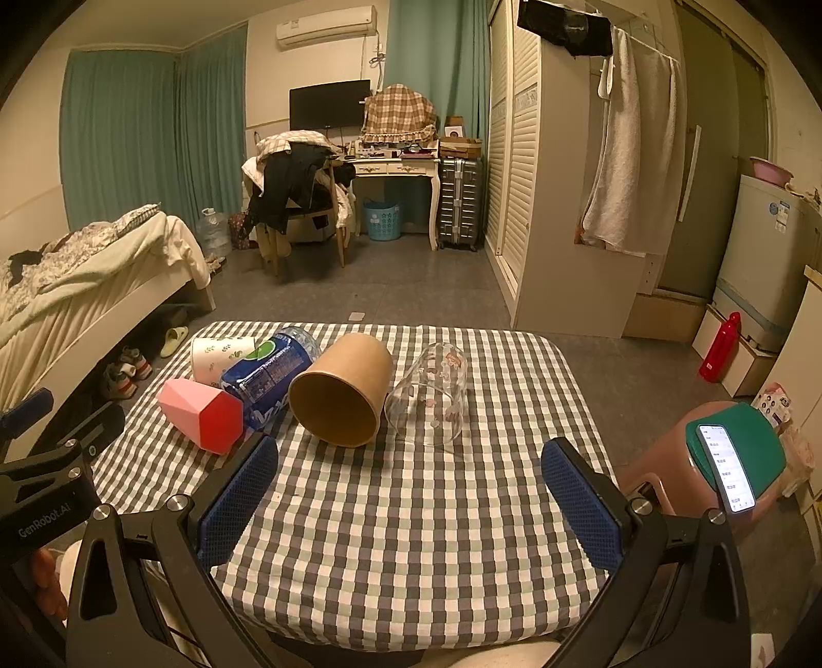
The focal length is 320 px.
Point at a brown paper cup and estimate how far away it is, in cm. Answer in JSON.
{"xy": [338, 397], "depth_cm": 32.3}
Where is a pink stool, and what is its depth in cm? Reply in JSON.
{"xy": [666, 467], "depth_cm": 34.0}
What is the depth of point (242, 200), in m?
2.698
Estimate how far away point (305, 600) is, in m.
0.163
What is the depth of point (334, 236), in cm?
251.5
